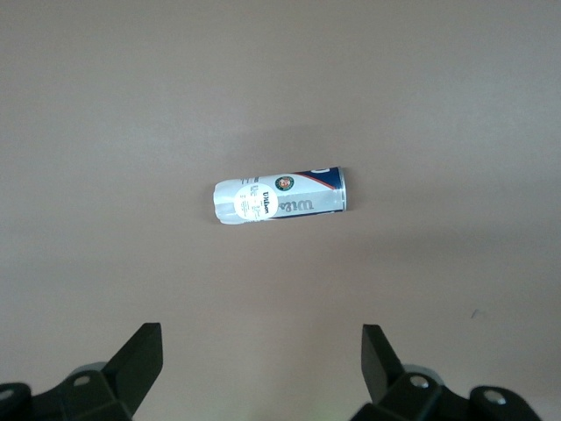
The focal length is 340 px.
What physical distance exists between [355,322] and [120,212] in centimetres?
47.9

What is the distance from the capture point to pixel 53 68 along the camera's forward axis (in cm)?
56.4

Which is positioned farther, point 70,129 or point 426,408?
point 70,129

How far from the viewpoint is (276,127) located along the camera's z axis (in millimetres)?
577

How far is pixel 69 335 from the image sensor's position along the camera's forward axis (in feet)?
2.18

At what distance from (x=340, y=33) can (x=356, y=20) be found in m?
0.03

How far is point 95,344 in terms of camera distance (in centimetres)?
66.6

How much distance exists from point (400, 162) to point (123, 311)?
58.2cm

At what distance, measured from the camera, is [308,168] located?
0.59 metres

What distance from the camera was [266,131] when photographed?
57.8 centimetres

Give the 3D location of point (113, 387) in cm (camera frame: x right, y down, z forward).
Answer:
(-5.6, 5.7, 11.1)

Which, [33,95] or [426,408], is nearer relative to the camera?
[426,408]

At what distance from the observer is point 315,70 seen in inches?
21.75

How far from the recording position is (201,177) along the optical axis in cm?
59.4

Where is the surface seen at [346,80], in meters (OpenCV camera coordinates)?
(0.104, -0.219, 0.554)

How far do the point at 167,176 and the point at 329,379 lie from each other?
493 mm

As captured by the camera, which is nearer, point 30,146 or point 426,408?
point 426,408

